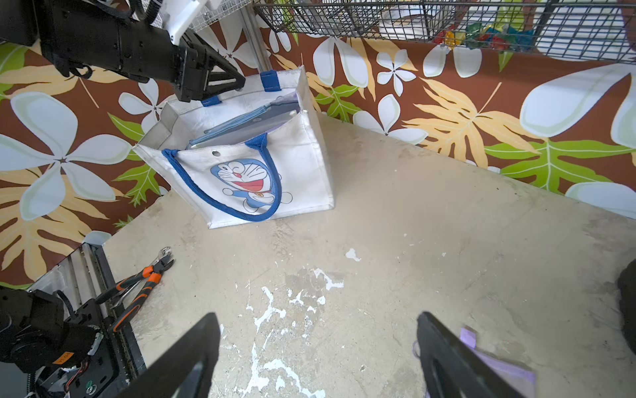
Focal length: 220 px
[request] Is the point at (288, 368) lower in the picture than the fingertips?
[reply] Yes.
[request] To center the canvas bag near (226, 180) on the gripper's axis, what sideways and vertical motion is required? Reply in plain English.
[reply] The in-plane displacement from the gripper axis to the canvas bag near (226, 180) amounts to 184 millimeters to the left and 81 millimeters down.
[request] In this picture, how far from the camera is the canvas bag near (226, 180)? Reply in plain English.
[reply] The z-distance from the camera to the canvas bag is 446 millimeters.
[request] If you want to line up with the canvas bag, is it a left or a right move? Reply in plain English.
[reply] Relative to my fingers, the canvas bag is on my left.
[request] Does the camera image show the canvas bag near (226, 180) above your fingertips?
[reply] Yes.
